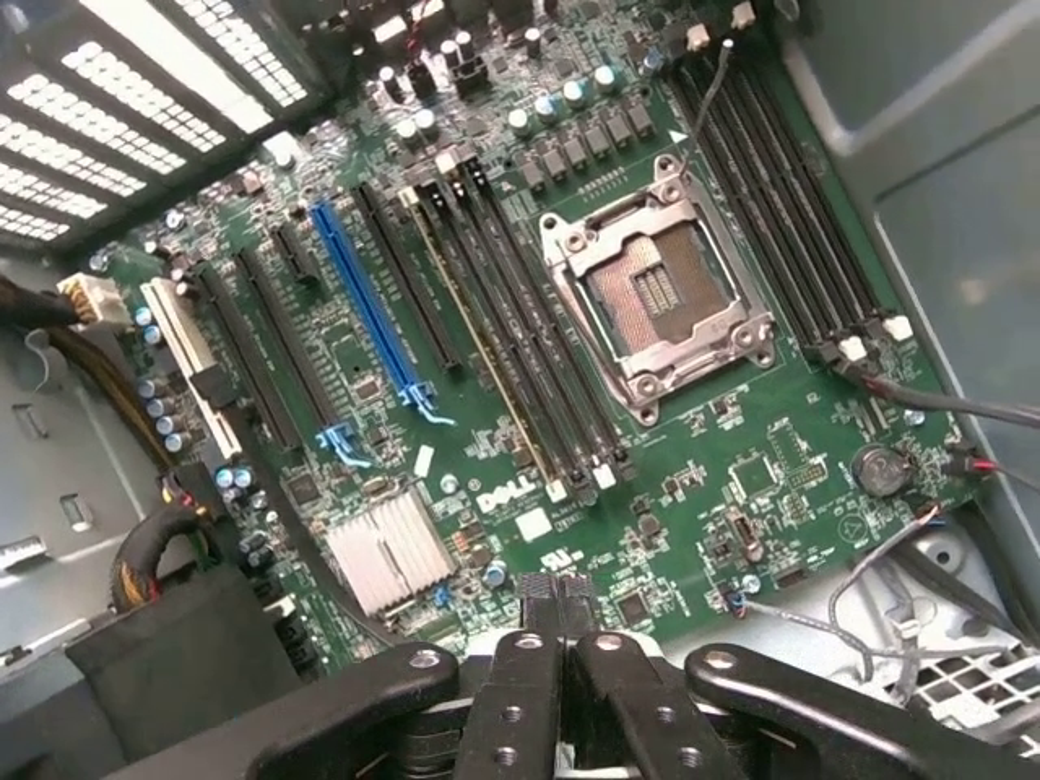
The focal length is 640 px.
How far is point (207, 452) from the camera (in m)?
0.293
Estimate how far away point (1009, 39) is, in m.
0.172
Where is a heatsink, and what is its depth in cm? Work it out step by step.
Location: (392, 556)
Edge pixels: (345, 576), (433, 530)
Span in the image = sqrt((433 - 345)**2 + (576 - 530)**2) = 99 px
True span ~ 4.4 cm
Distance = focal length * true span / span in the image = 640 * 4.4 / 99 = 28.4 cm
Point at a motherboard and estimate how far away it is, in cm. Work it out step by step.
Location: (532, 309)
Edge pixels: (226, 507), (845, 197)
Span in the image = sqrt((845 - 226)**2 + (507 - 197)**2) = 692 px
True span ~ 30.9 cm
Distance = focal length * true span / span in the image = 640 * 30.9 / 692 = 28.6 cm
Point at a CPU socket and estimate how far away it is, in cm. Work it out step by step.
Location: (655, 285)
Edge pixels: (614, 201), (701, 376)
Span in the image = sqrt((701 - 614)**2 + (376 - 201)**2) = 195 px
True span ~ 8.3 cm
Distance = focal length * true span / span in the image = 640 * 8.3 / 195 = 27.2 cm
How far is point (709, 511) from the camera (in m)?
0.283
